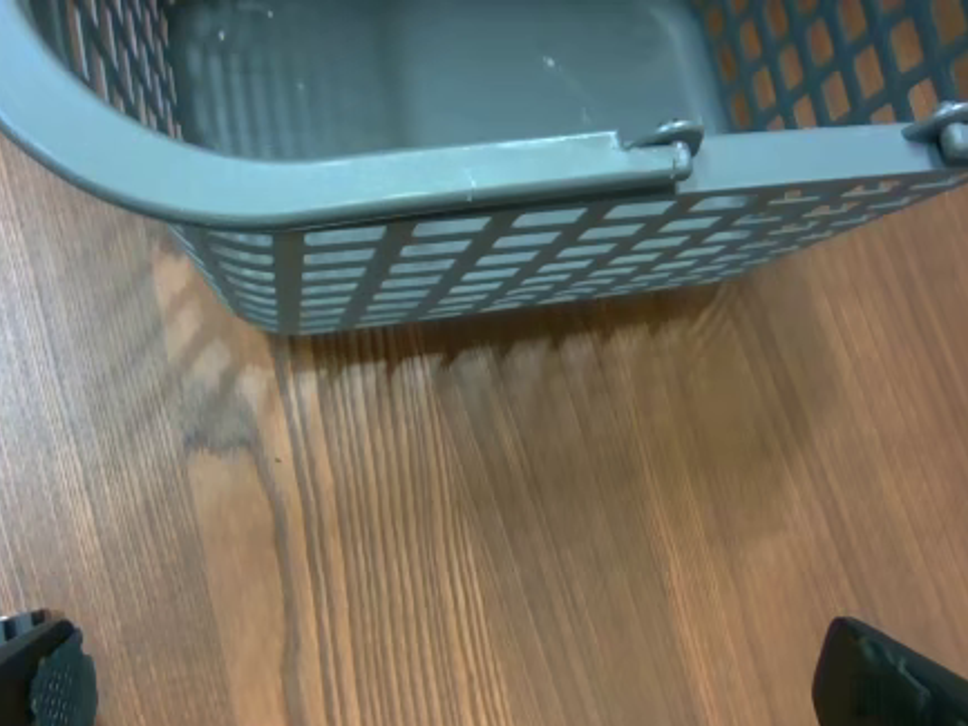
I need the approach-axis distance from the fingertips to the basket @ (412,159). Approx. 11.0 cm.
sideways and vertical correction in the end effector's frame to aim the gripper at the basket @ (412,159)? 1.0 cm left and 4.8 cm up.
